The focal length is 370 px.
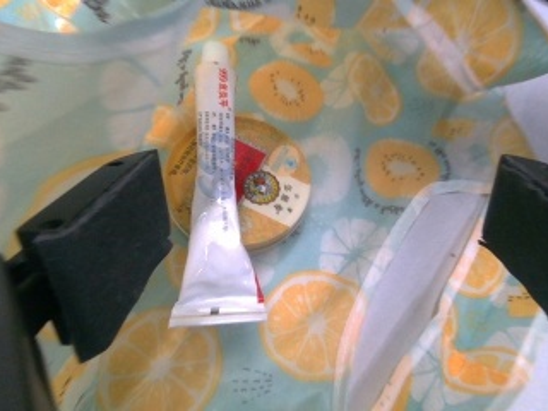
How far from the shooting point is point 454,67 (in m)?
0.144

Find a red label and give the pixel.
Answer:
(245, 160)

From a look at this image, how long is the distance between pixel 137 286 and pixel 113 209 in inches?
0.77

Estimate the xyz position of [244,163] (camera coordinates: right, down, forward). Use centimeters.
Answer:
(-1.4, -2.1, 18.5)

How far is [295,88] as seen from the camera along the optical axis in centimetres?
24.0

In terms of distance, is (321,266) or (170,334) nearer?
(170,334)

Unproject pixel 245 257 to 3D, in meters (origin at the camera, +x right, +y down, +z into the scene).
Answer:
(-0.011, 0.021, 0.148)

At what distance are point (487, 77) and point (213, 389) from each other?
172 millimetres

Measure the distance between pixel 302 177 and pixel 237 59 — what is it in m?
0.107

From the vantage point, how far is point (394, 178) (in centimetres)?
21.8

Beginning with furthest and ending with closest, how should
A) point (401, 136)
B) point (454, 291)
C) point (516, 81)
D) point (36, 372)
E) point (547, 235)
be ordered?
point (401, 136), point (454, 291), point (516, 81), point (547, 235), point (36, 372)

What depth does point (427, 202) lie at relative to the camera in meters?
0.213

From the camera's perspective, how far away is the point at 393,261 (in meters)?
0.197

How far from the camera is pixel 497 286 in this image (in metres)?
0.196

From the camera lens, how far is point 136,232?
8.2 centimetres

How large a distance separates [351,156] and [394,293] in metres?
0.083

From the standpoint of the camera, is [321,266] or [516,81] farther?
[321,266]

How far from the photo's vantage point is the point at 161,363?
16.0 cm
